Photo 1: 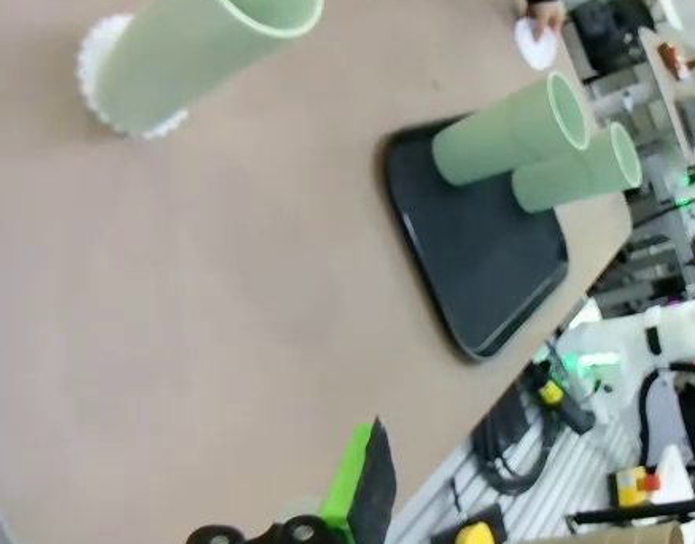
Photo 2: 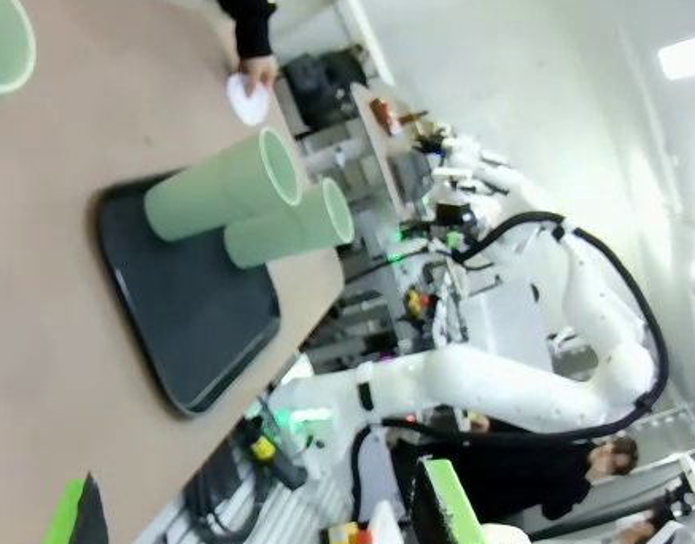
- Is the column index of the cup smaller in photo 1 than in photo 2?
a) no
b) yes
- a
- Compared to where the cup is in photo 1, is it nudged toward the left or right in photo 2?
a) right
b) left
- b
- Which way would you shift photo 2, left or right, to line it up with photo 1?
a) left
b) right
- b
